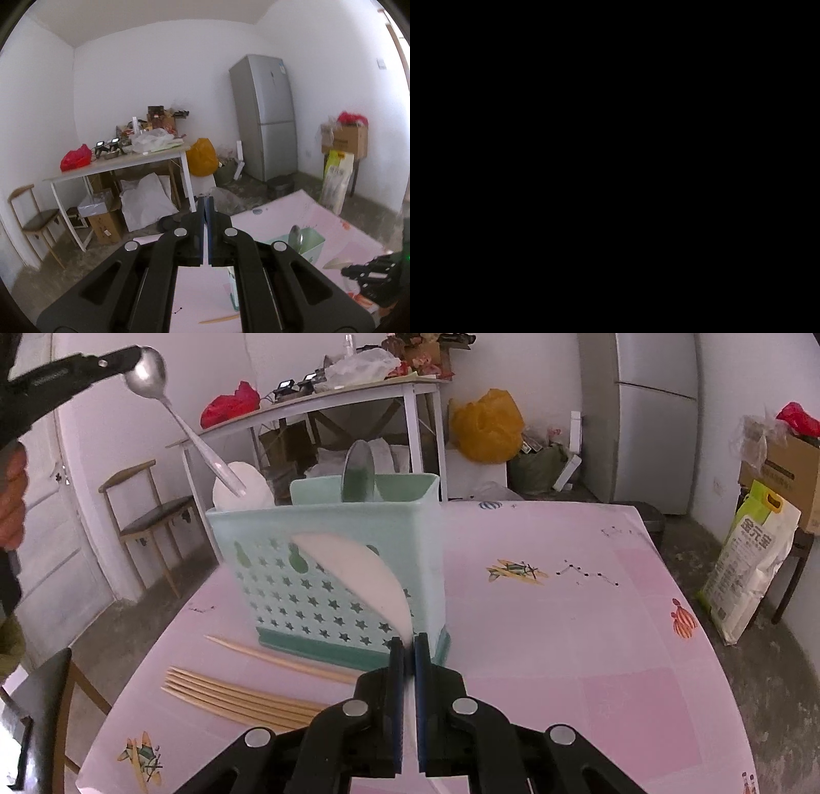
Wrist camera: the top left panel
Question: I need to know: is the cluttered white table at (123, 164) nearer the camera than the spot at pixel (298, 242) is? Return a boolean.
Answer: False

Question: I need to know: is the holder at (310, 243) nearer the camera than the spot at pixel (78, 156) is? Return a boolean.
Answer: True

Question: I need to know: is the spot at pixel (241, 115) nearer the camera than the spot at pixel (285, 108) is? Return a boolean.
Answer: False

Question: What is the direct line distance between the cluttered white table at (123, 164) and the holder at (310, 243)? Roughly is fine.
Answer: 1.0 m

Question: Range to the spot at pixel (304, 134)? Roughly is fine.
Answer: 1.8 m

